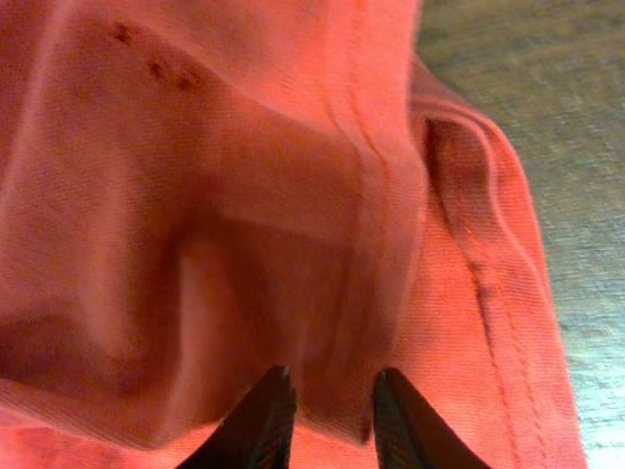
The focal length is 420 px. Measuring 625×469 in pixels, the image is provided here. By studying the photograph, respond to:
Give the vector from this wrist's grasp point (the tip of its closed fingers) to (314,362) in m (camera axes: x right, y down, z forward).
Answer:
(-0.004, -0.006, 0.001)

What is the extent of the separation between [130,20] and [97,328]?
69mm

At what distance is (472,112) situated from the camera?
0.083 m

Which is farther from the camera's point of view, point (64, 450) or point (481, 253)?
point (64, 450)

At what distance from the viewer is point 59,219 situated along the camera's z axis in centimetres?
9.6

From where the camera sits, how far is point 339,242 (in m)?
0.094

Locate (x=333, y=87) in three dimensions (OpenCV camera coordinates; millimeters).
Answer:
(4, -30, 86)

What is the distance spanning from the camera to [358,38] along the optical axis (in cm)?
8.3

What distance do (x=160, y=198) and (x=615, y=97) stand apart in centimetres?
10.0

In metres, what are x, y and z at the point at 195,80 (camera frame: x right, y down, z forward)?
(-0.026, -0.034, 0.094)

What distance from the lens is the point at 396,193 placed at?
8.9 cm

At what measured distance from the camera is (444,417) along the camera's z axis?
0.315 feet

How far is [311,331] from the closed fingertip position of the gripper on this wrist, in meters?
0.013

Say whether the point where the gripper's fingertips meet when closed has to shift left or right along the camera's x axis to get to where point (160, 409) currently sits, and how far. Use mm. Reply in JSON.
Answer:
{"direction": "left", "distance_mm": 39}

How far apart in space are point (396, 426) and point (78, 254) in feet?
0.253

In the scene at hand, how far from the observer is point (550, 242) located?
8.9 centimetres

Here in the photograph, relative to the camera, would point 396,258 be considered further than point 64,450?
No

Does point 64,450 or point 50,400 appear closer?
point 50,400

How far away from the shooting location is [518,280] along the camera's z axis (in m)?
0.088

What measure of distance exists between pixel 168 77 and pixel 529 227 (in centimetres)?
8.5

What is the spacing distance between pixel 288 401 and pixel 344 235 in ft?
0.125

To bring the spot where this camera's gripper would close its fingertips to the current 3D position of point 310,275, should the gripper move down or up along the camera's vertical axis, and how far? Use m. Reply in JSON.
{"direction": "up", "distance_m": 0.025}

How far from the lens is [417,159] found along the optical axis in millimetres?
86

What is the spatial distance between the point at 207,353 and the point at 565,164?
8.9 centimetres

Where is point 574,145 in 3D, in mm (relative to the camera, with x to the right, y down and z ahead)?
(55, -19, 85)
